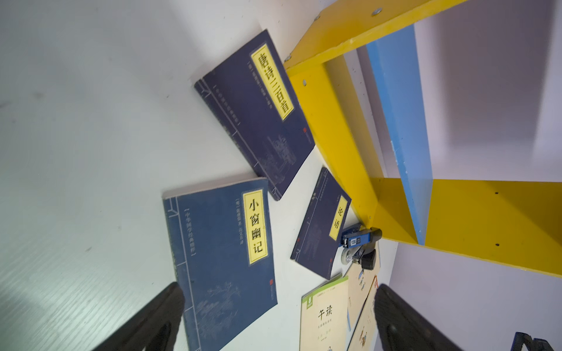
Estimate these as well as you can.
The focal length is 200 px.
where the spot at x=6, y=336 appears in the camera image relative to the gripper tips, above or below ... below
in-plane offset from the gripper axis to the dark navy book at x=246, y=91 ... left 42 mm, up 67 mm
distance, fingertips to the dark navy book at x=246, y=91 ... 237 mm
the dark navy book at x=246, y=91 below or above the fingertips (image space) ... above
